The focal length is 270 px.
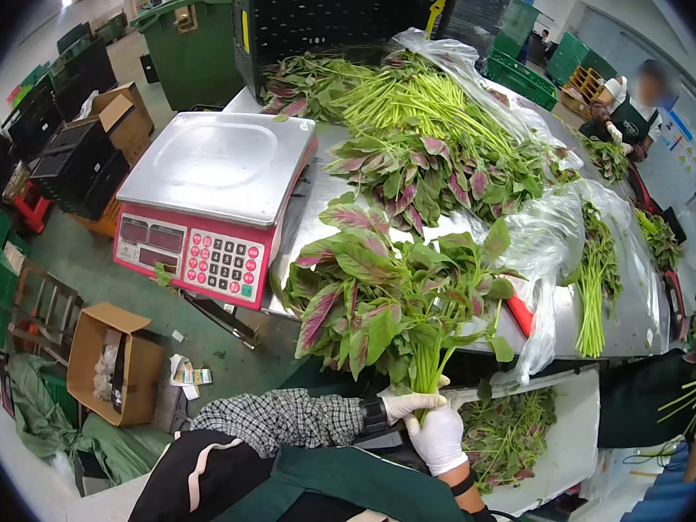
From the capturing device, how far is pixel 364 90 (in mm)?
557

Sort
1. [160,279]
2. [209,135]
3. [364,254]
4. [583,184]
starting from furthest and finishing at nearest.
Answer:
[583,184], [209,135], [160,279], [364,254]

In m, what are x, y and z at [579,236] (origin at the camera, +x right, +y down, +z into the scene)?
(0.414, -0.046, 0.341)

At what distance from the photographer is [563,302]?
0.433m

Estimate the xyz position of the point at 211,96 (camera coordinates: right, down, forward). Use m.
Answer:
(-0.907, -1.079, 1.342)

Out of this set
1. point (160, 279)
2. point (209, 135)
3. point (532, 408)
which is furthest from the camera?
point (532, 408)

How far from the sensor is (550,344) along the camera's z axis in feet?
1.189

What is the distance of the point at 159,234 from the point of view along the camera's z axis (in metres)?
0.328

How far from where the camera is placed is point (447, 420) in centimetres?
32.4

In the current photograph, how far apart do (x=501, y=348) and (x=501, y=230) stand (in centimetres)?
20.5

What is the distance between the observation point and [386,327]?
0.277 m

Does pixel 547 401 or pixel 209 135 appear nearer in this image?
pixel 209 135

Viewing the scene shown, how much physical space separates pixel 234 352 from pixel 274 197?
1016 mm

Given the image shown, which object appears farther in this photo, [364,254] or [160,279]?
[160,279]

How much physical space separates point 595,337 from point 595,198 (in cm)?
46.2

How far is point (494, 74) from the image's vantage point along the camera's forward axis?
129.4cm

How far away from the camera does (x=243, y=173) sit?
0.353 meters

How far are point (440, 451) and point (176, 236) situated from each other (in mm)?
490

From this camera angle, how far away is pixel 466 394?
51.2 centimetres

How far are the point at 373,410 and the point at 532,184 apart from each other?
500mm

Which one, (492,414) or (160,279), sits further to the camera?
(492,414)

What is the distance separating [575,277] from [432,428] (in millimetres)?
457

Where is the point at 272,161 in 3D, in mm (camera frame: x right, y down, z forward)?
(-112, -147, 367)
